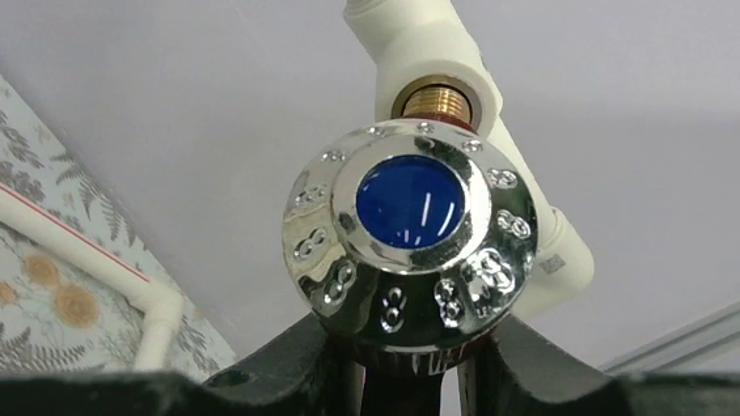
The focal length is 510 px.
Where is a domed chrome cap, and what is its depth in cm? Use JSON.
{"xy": [409, 221], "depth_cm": 7.9}
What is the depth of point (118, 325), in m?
0.47
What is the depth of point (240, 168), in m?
0.53
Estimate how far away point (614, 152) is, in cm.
50.4
